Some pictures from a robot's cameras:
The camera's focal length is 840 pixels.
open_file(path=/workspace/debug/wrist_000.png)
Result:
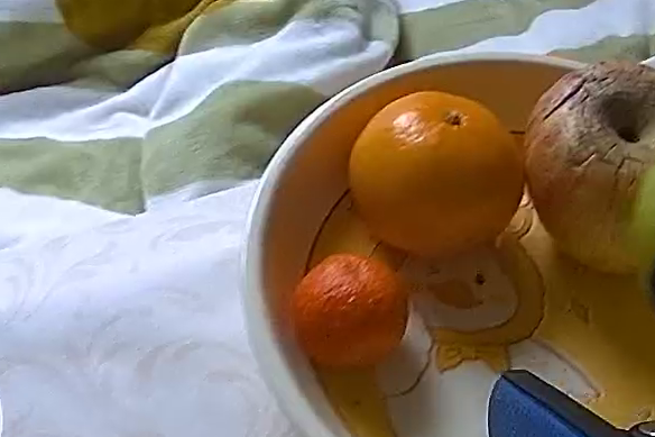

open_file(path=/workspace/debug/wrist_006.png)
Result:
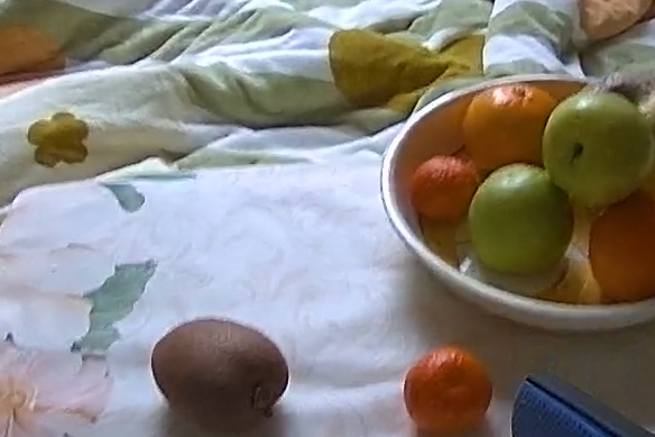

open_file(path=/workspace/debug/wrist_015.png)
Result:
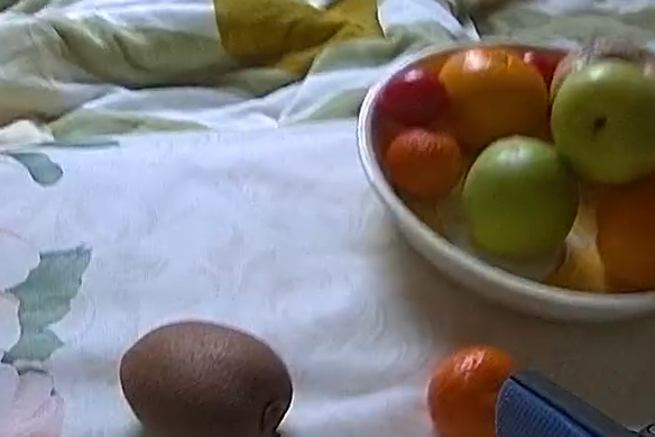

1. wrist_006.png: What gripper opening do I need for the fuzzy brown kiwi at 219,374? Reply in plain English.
The real width of the fuzzy brown kiwi at 219,374 is roughly 5.7 centimeters.
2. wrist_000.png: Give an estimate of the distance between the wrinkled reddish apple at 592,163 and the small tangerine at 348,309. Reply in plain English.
Straight-line distance, the wrinkled reddish apple at 592,163 to the small tangerine at 348,309: 8.9 centimeters.
